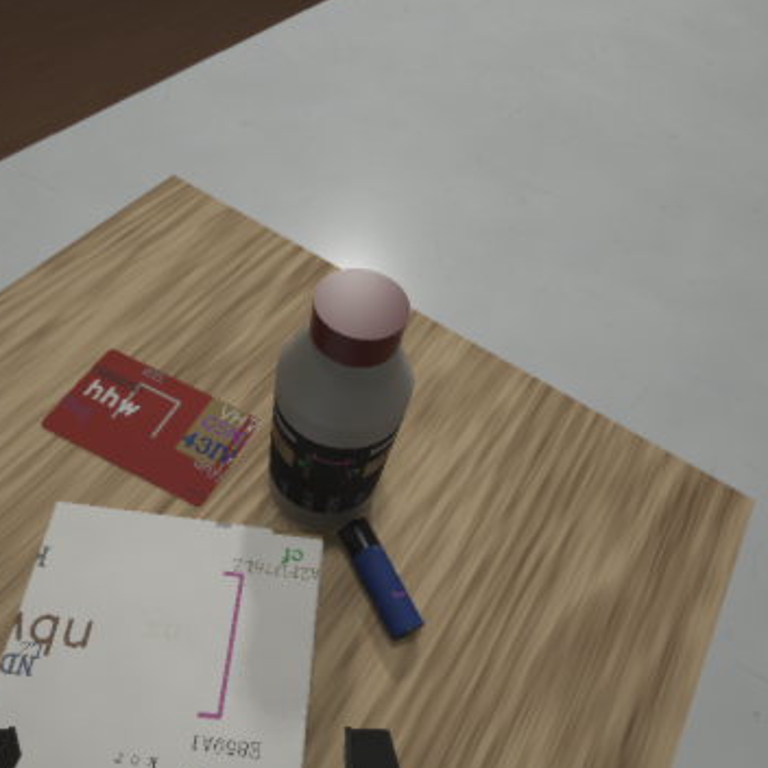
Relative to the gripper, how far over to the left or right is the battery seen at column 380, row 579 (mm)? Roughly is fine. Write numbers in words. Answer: right: fifty-one millimetres
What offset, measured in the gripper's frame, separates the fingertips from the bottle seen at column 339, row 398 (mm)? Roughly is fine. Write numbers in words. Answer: right: thirty-two millimetres, up: twenty-nine millimetres, forward: one hundred eight millimetres
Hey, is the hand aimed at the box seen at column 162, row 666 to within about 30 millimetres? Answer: no
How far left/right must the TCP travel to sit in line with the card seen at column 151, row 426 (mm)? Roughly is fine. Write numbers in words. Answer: left: fifty-one millimetres
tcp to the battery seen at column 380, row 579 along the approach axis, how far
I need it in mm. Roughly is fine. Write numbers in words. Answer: one hundred twenty-six millimetres
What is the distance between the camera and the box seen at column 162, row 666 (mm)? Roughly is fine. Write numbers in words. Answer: two hundred one millimetres
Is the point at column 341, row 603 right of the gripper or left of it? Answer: right
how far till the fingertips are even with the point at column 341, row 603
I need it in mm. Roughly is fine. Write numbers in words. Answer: one hundred twenty-nine millimetres
